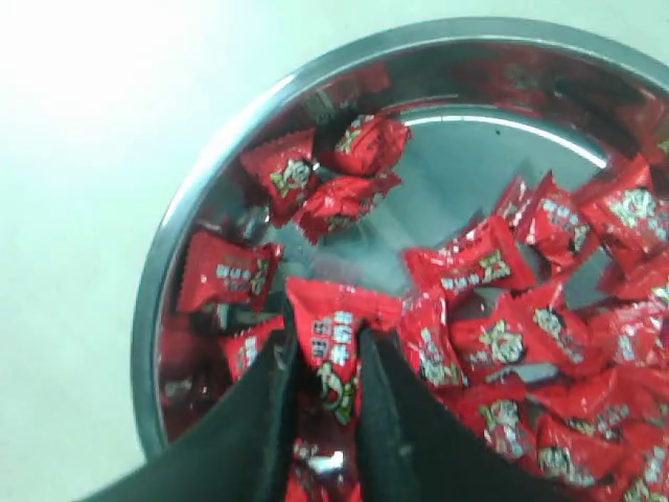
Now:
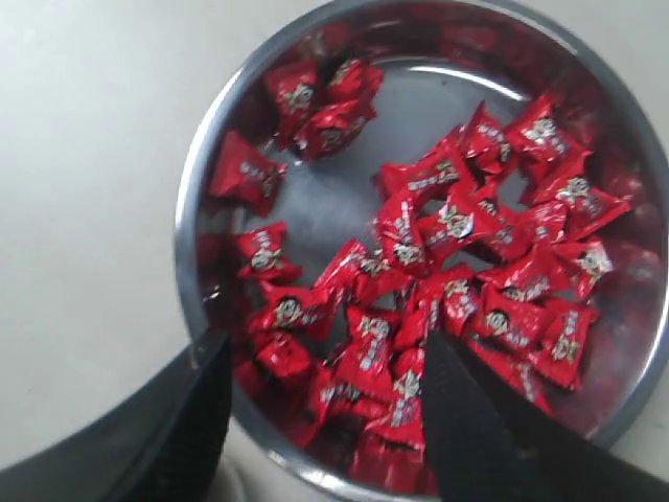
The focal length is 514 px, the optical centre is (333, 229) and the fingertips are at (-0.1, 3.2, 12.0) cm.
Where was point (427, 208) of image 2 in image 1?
[467, 311]
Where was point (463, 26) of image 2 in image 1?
[535, 72]
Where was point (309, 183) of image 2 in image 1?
[312, 272]
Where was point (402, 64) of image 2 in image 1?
[441, 112]
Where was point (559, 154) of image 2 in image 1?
[658, 242]
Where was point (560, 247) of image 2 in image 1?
[650, 376]
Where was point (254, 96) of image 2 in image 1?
[231, 181]
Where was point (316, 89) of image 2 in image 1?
[313, 164]
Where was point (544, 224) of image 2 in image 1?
[629, 335]
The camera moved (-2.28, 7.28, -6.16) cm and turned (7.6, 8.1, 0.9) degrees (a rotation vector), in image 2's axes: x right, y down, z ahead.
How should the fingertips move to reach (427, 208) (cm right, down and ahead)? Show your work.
Same point in image 1: (467, 311)
Lens distortion: small
Corrected for the turn = (467, 311) rotated by (-7.6, -8.1, -0.9) degrees = (396, 378)
Parallax in y = 378 - 208 = 170 px
Pixels from centre = 378 - 229 = 149 px
Depth = (focal length * move down - pixels from centre * move ahead) / parallax = (514 * 7.28 - 149 * (-6.16)) / 170 = (3741.92 - (-917.84)) / 170 = 4659.76 / 170 = 27.4 cm
Right of the camera = (x - centre x) * depth / focal length = (427 - 333) * 27.4 / 514 = 5.0 cm
Down from the camera = (y - centre y) * depth / focal length = (208 - 229) * 27.4 / 514 = -1.1 cm
From the fingertips = (right, down, depth) - fingertips = (5.0, -1.1, 27.4) - (-0.1, 3.2, 12.0) = (5.1, -4.3, 15.4) cm
Between the fingers? no
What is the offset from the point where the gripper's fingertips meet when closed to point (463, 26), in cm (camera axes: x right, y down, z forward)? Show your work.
Same point in image 1: (535, 72)
Lens distortion: small
Corrected for the turn = (535, 72) rotated by (-7.6, -8.1, -0.9) degrees = (448, 147)
Parallax in y = 147 - 26 = 121 px
Pixels from centre = 147 - 229 = -82 px
Depth = (focal length * move down - pixels from centre * move ahead) / parallax = (514 * 7.28 - (-82) * (-6.16)) / 121 = (3741.92 - 505.12) / 121 = 3236.8 / 121 = 26.8 cm
Right of the camera = (x - centre x) * depth / focal length = (463 - 333) * 26.8 / 514 = 6.8 cm
Down from the camera = (y - centre y) * depth / focal length = (26 - 229) * 26.8 / 514 = -10.6 cm
From the fingertips = (right, down, depth) - fingertips = (6.8, -10.6, 26.8) - (-0.1, 3.2, 12.0) = (6.9, -13.8, 14.8) cm
Between the fingers? no
